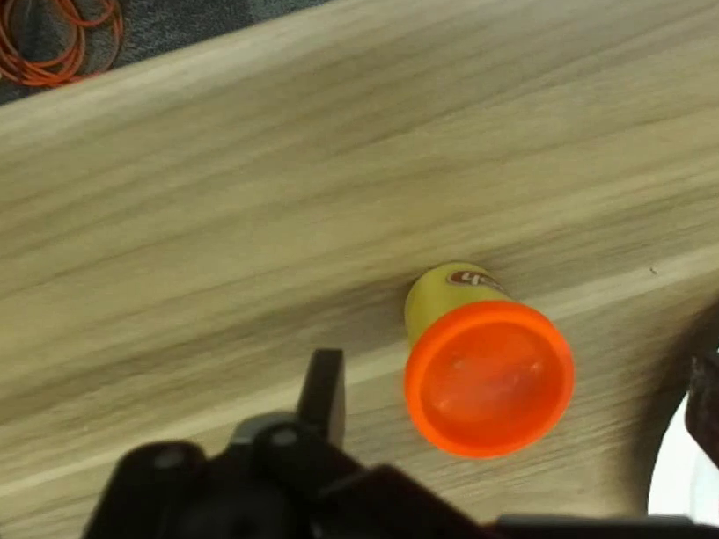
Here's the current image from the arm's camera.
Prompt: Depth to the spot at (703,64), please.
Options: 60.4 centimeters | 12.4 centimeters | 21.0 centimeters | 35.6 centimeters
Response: 21.0 centimeters

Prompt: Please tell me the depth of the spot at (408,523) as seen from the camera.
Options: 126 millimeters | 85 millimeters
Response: 85 millimeters

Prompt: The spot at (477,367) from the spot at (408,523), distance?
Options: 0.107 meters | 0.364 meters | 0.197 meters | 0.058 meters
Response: 0.107 meters

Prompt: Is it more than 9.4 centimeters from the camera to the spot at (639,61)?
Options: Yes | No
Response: Yes

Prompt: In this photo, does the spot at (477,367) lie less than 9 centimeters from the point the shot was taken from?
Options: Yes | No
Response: No

